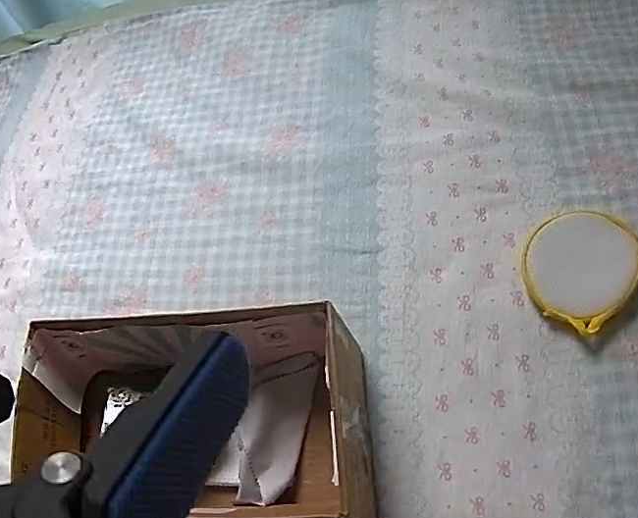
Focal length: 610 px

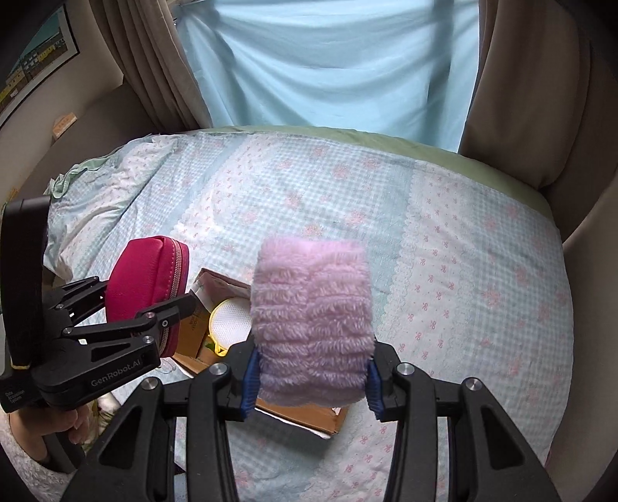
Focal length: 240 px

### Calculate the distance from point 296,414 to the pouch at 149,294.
Around 10.2 inches.

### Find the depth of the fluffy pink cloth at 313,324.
Around 3.3 inches.

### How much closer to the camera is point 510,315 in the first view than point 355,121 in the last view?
14.5 inches.

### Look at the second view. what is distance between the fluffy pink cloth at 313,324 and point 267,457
Around 16.1 inches.

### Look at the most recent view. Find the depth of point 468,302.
Around 15.7 inches.

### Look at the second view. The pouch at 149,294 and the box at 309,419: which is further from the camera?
The box.

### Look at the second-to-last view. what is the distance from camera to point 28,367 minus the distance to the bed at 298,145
Around -5.9 inches.

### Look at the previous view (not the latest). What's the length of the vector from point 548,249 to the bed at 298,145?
Around 12.1 inches.

